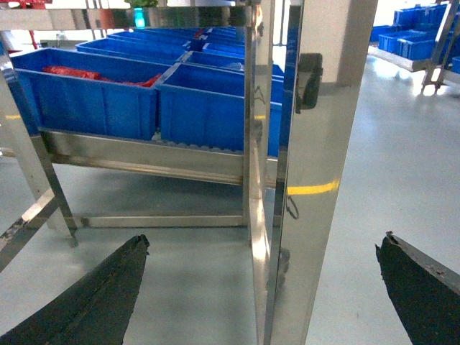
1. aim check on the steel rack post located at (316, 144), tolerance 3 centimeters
No.
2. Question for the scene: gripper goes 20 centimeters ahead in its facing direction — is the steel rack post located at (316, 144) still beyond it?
No.
